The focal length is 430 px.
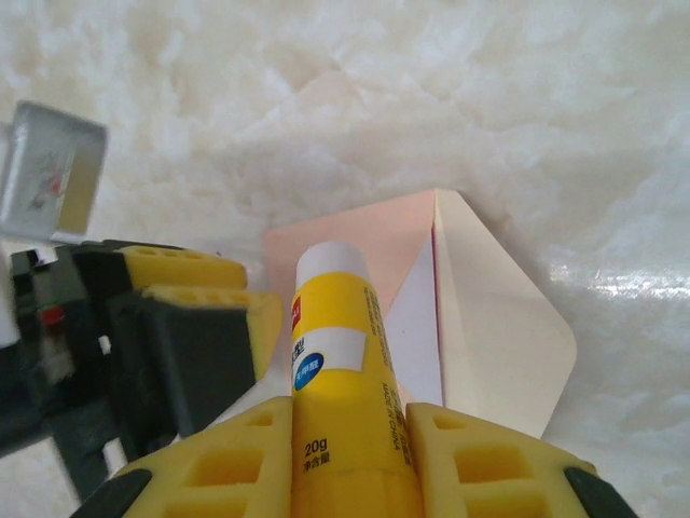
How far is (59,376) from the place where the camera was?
138mm

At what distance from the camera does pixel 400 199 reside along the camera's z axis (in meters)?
0.235

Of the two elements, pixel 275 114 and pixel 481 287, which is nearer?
pixel 481 287

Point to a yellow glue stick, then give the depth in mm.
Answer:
(334, 324), 102 mm

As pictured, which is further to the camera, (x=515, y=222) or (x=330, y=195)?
(x=330, y=195)

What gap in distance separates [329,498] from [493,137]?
0.197 meters

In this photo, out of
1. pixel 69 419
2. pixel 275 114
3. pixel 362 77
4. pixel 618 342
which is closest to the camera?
pixel 69 419

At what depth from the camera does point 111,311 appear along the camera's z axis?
5.90 inches

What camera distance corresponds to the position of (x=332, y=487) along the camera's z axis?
6.9cm

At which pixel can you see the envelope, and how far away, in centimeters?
[361,232], 24.4 centimeters

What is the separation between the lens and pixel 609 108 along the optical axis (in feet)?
0.648

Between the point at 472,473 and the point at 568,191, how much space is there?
175 mm

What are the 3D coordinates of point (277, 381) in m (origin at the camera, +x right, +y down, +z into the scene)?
(-0.043, 0.075, 0.270)

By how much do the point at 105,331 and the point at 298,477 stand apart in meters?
0.118

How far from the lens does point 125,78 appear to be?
12.10 inches

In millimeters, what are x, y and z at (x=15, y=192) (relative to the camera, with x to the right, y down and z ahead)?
(-100, -21, 127)

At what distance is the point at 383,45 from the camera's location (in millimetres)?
236

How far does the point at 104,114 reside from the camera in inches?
12.46

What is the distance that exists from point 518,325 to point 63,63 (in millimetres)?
382
